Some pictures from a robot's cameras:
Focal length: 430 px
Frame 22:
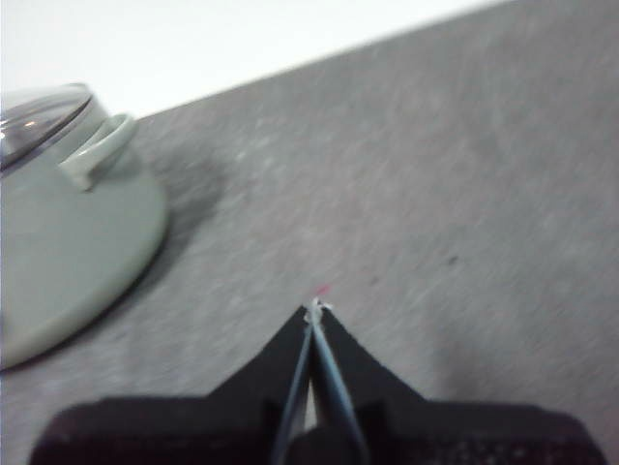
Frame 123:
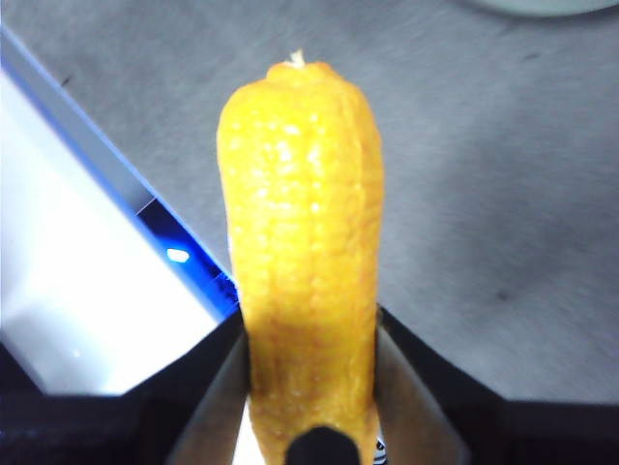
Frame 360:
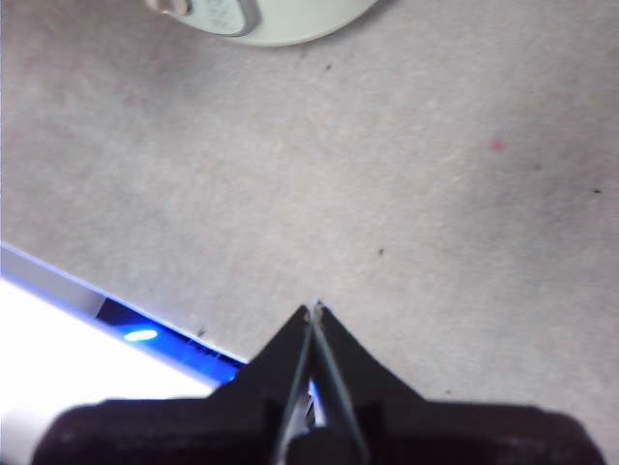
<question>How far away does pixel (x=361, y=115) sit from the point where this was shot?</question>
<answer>14.9in</answer>
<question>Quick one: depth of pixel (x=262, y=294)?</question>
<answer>14.5in</answer>
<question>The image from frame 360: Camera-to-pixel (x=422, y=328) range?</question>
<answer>14.3in</answer>
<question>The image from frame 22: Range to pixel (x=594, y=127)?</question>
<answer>13.5in</answer>
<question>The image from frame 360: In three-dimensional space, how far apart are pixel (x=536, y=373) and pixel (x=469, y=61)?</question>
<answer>10.5in</answer>
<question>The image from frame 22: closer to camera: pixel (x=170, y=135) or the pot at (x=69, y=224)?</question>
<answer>the pot at (x=69, y=224)</answer>
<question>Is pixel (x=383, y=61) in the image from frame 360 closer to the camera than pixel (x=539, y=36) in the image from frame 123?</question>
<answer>no</answer>
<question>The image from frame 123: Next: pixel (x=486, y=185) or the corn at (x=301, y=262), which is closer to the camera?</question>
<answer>the corn at (x=301, y=262)</answer>
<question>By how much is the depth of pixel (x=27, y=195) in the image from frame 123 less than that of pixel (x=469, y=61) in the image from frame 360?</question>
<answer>2.3in</answer>
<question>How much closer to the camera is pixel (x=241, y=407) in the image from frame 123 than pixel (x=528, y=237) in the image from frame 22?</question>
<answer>6.6in</answer>
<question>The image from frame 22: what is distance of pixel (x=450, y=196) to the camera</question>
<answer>13.2in</answer>
